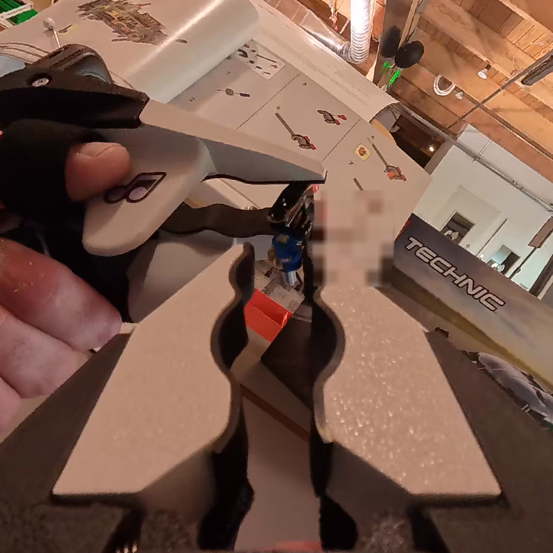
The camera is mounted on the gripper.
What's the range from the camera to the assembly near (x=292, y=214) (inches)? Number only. 5.8
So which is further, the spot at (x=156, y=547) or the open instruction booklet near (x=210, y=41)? open instruction booklet near (x=210, y=41)
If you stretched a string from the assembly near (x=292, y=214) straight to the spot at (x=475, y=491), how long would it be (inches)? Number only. 4.0
